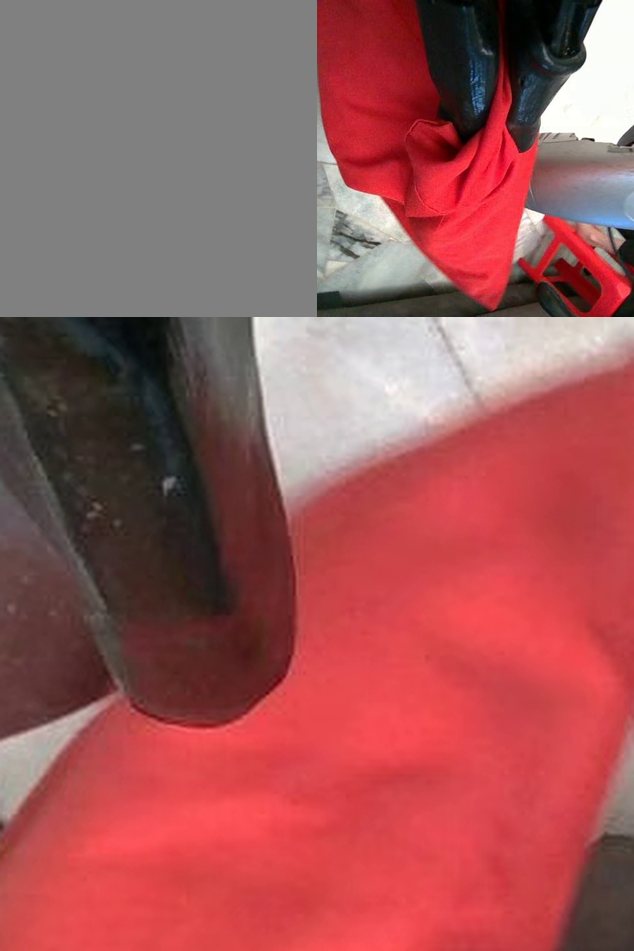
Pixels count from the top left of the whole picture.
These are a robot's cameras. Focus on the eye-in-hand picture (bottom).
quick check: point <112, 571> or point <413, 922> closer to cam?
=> point <112, 571>
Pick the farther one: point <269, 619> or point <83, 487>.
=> point <269, 619>
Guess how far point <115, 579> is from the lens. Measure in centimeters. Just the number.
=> 7.1
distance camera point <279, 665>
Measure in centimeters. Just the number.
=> 9.7
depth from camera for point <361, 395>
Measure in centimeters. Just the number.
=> 68.9
